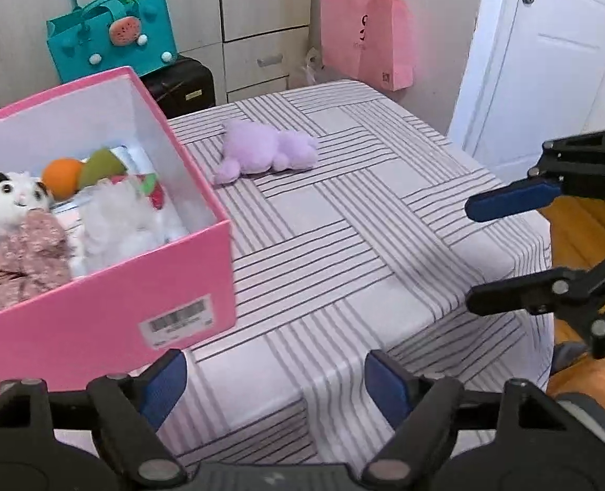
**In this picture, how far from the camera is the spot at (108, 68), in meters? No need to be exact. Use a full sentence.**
In camera coordinates, the spot at (108, 68) has a depth of 0.78 meters.

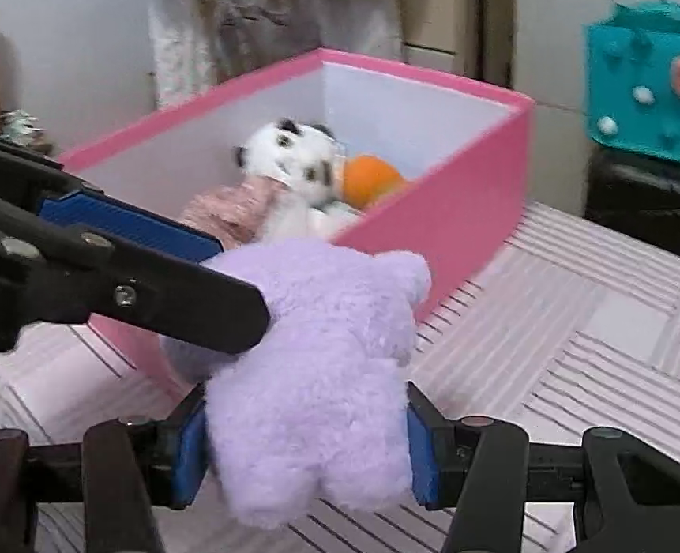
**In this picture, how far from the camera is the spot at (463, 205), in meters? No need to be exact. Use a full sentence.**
In camera coordinates, the spot at (463, 205) has a depth of 0.36 meters.

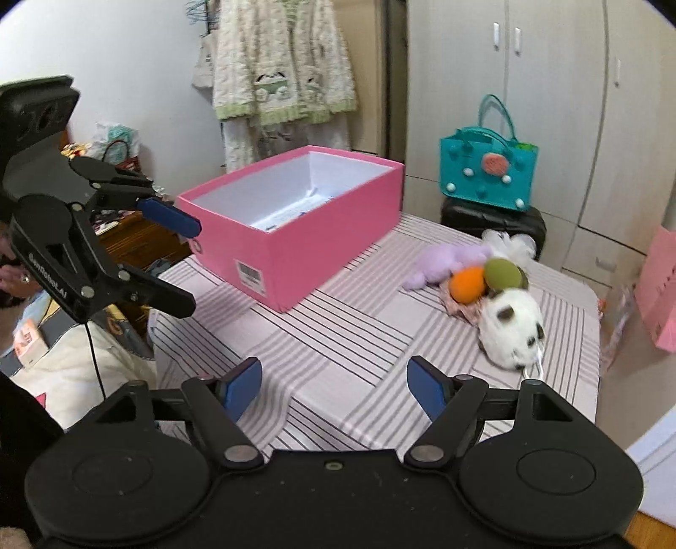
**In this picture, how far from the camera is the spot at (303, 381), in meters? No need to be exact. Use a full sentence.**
In camera coordinates, the spot at (303, 381) has a depth of 0.30 meters.

